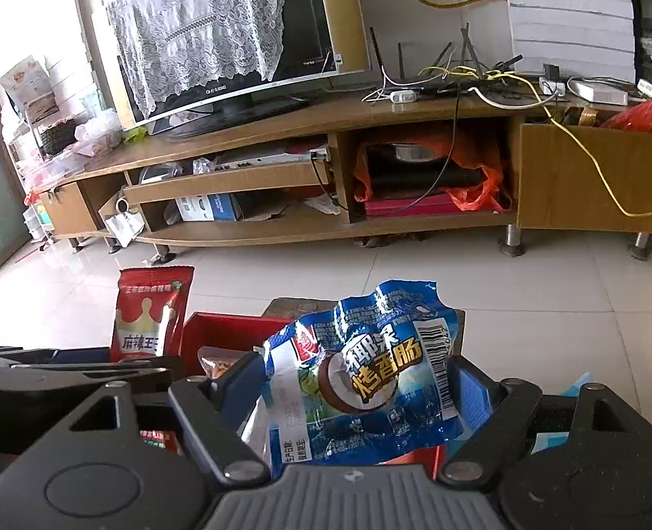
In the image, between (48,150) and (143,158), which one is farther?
(48,150)

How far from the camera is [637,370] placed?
19.89 inches

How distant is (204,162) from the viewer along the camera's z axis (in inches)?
36.29

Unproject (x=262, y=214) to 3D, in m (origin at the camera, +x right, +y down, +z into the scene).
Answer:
(-0.182, -0.144, 1.052)

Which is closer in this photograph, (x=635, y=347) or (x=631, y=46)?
(x=635, y=347)

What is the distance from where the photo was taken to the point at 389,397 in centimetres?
11.9

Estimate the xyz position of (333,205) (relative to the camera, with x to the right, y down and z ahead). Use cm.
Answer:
(1.9, -16.0, 100.6)

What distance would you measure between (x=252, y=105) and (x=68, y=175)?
81.3 centimetres

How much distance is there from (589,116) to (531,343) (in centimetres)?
46.9

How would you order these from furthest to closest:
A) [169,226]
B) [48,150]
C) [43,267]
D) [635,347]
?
[43,267] → [48,150] → [169,226] → [635,347]

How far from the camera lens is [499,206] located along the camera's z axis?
0.78 metres

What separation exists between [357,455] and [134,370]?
90mm

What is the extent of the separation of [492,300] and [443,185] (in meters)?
0.28

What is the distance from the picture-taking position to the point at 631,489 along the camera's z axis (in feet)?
0.12

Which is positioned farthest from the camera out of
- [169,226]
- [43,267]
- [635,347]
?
[43,267]

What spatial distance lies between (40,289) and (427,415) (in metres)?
1.87

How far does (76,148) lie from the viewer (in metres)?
1.15

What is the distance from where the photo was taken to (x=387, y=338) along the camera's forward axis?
126mm

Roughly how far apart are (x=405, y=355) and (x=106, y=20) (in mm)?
1420

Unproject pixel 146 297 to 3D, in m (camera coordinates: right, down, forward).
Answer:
(-0.113, 0.020, 0.215)

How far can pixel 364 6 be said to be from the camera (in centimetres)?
89.3

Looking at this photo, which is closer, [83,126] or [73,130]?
[83,126]

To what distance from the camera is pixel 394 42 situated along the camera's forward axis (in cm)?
94.2
